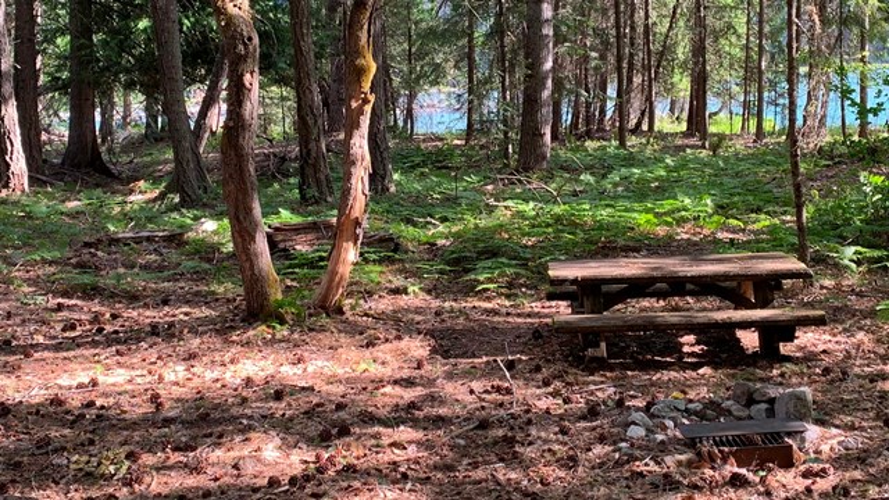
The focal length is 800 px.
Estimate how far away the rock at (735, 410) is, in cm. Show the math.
Endpoints: (722, 402), (748, 417)
Actual size ≈ 18.5 cm
Size in the image = sqrt((748 - 722)^2 + (417 - 402)^2) = 30 px
Distance = focal length * actual size / size in the image = 800 * 18.5 / 30 = 493.3 cm
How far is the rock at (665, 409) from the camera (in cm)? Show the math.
Endpoints: (649, 411), (677, 411)
Actual size ≈ 17.7 cm
Size in the image = 677 - 649 = 28 px
Distance = focal length * actual size / size in the image = 800 * 17.7 / 28 = 505.7 cm
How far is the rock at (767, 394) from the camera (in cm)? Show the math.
Endpoints: (753, 391), (783, 391)
Actual size ≈ 18.9 cm
Size in the image = 783 - 753 = 30 px
Distance = focal length * actual size / size in the image = 800 * 18.9 / 30 = 504.0 cm
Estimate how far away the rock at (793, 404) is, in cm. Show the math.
Endpoints: (773, 407), (813, 407)
Actual size ≈ 24.0 cm
Size in the image = 813 - 773 = 40 px
Distance = focal length * actual size / size in the image = 800 * 24.0 / 40 = 480.0 cm
